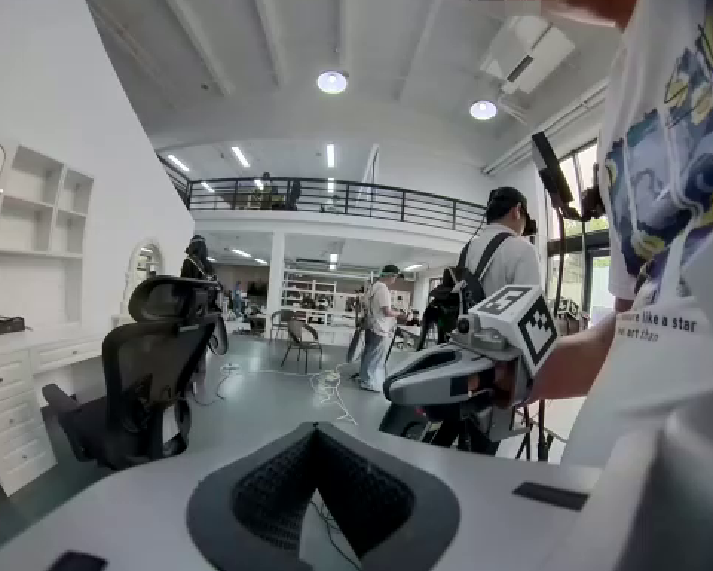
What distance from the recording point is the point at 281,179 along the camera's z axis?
16.201 feet

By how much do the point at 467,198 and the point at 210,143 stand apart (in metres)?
7.051

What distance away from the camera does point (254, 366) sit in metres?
2.828

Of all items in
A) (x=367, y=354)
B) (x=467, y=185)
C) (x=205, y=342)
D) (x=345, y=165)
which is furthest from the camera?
(x=345, y=165)

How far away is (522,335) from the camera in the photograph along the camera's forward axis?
194 mm

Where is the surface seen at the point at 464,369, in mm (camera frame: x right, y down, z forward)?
(109, 80, 206)

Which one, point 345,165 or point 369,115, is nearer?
point 369,115

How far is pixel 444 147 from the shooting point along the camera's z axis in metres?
5.231

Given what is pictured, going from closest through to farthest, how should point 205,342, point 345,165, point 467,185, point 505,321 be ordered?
point 505,321, point 205,342, point 467,185, point 345,165

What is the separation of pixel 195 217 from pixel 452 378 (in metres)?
5.942

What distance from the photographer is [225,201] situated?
4.734m

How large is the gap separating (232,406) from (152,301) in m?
1.697

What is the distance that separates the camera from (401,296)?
8.439m

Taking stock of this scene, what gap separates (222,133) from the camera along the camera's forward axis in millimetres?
4663

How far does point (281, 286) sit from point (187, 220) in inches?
96.12

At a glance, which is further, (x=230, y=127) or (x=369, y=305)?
(x=230, y=127)

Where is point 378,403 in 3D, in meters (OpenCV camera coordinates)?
(0.267, 1.272, 2.243)

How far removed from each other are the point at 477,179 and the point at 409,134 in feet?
7.262

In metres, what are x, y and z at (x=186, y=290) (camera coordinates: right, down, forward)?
(-0.534, 0.005, 0.583)

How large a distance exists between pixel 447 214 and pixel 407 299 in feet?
12.582

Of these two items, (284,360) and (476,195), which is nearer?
(284,360)

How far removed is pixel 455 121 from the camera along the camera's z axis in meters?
5.095

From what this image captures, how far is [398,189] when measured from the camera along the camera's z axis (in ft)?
17.090
